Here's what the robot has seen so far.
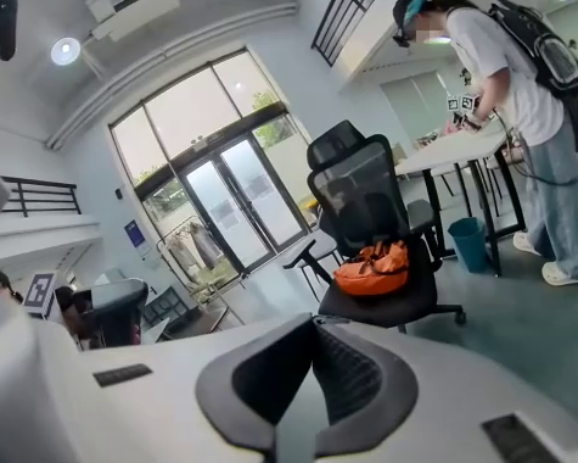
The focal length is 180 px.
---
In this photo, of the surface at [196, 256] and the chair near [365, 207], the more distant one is the surface at [196, 256].
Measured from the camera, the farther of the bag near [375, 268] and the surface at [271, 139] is the surface at [271, 139].
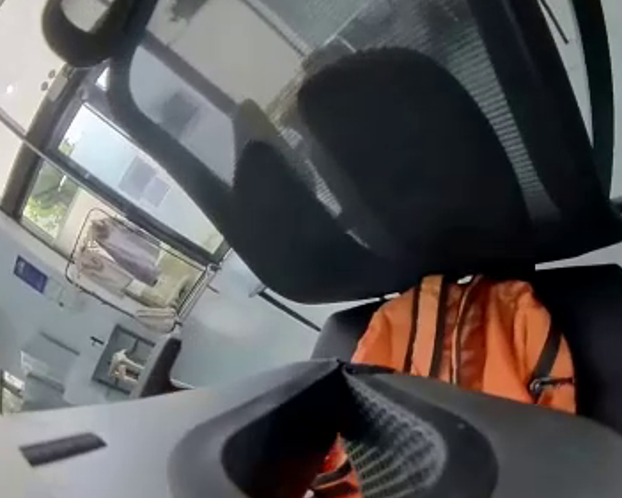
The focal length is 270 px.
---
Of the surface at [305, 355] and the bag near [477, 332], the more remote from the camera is the surface at [305, 355].
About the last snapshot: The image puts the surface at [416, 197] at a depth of 23 cm.
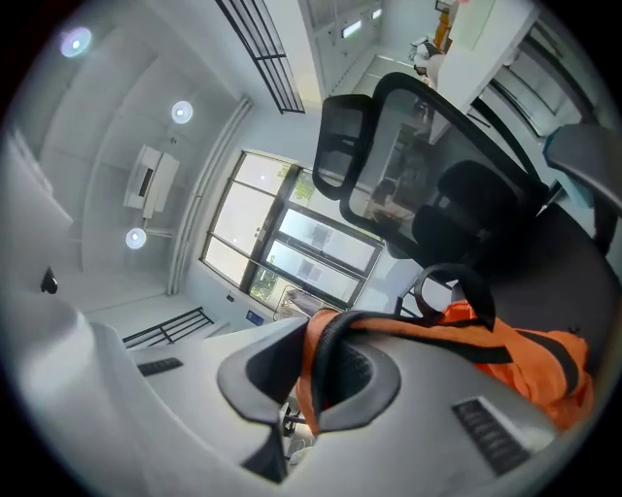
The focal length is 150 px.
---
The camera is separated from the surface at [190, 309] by 332 cm.
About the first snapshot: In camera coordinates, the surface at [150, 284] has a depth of 318 cm.
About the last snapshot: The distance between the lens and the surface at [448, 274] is 43 cm.
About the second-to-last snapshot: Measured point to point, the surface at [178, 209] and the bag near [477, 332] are 323 cm apart.
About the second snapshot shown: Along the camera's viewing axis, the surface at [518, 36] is 10 cm out.
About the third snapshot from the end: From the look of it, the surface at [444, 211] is 159 cm from the camera.
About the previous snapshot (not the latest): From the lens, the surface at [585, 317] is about 18 cm away.
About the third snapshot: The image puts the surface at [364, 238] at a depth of 314 cm.
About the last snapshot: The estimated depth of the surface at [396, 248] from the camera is 73 cm.
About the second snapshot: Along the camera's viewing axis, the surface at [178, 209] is 293 cm out.
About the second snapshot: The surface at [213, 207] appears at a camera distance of 39 cm.
